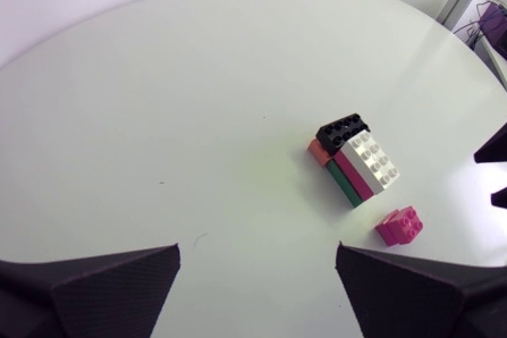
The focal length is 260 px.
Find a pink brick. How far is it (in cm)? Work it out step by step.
Location: (360, 185)
Endpoints: (336, 152), (368, 198)
Size in the image = sqrt((368 - 336)^2 + (198 - 152)^2) = 56 px
Physical size ≈ 6.2 cm
Depth = focal length * physical size / size in the image = 260 * 6.2 / 56 = 28.8 cm
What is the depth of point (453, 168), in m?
0.339
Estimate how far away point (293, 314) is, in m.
0.239
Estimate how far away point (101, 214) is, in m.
0.257
